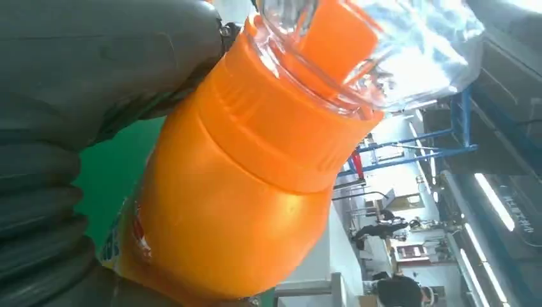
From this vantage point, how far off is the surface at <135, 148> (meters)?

~0.413 meters

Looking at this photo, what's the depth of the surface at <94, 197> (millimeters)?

~337 millimeters

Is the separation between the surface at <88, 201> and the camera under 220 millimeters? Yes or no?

no

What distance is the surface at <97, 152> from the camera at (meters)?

~0.356 meters

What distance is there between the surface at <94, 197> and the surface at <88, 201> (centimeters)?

~1.0 centimeters

